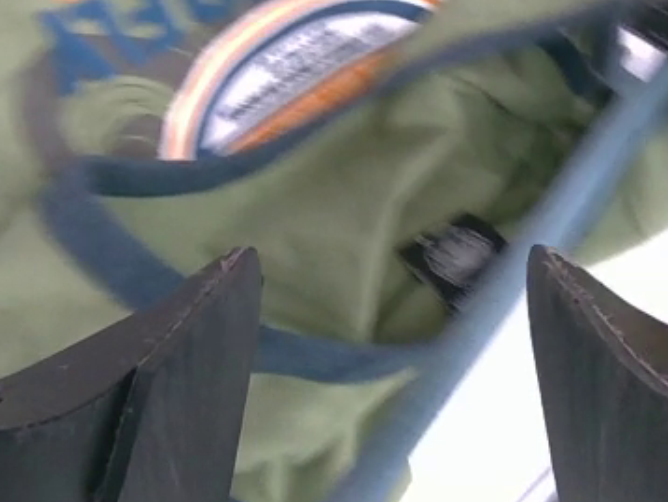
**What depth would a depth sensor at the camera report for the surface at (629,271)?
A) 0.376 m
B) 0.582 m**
A

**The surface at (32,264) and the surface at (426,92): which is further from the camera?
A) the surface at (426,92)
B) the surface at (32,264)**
A

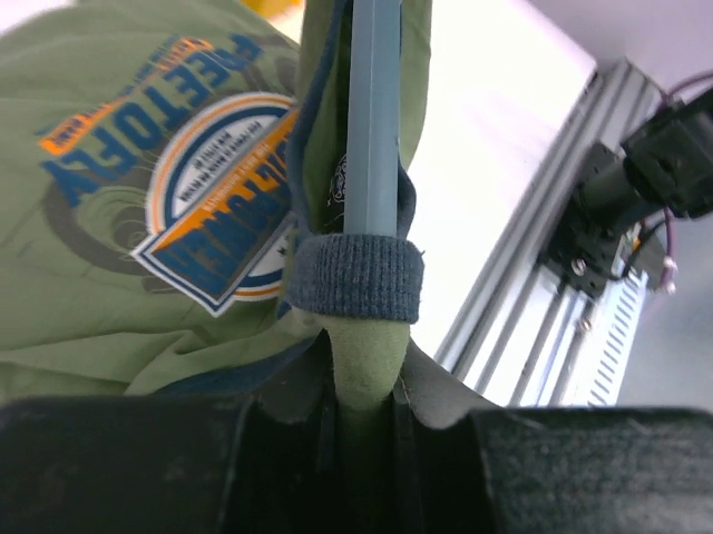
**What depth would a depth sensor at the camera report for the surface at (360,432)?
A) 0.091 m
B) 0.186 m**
A

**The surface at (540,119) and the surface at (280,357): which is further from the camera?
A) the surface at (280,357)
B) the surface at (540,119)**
B

